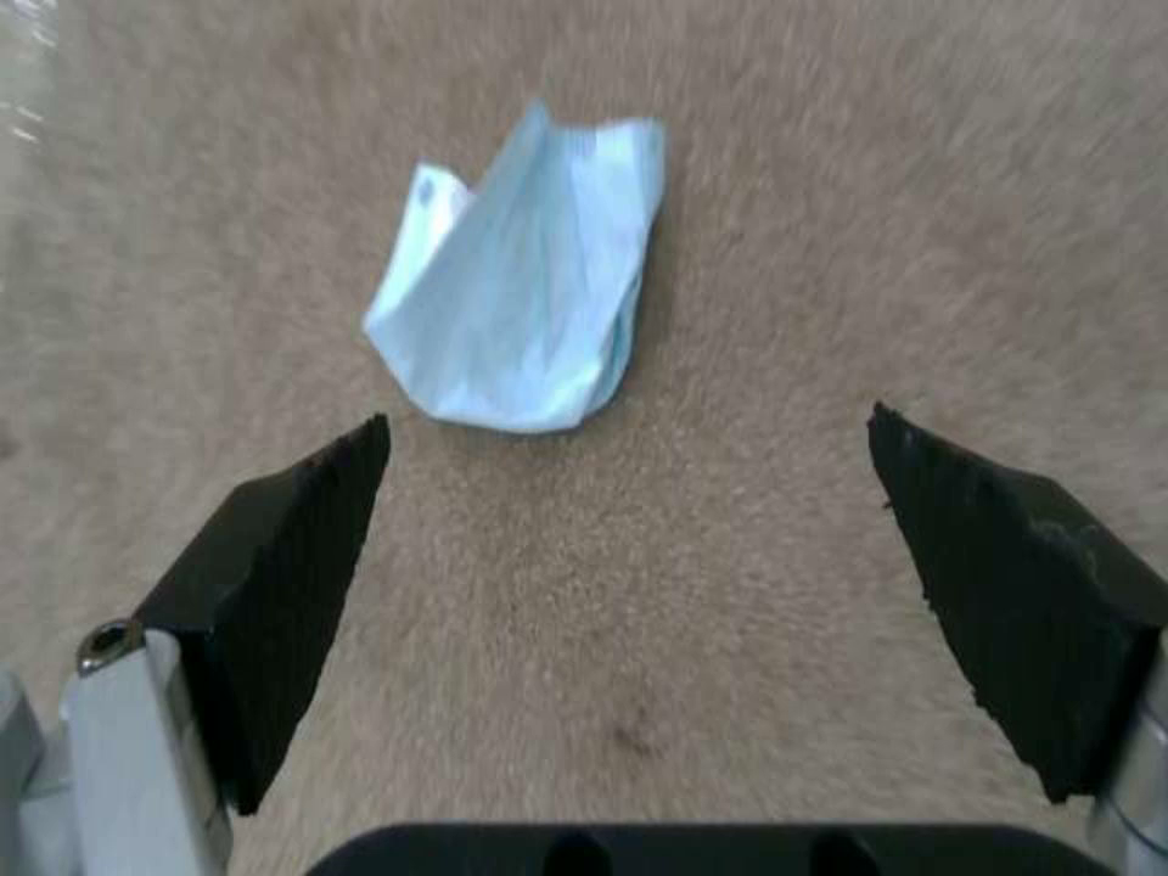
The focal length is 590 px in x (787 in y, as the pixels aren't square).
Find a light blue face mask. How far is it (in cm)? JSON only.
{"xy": [500, 314], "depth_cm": 22.1}
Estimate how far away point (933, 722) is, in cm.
20.9
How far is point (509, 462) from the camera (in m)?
0.229
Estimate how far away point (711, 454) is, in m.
0.223
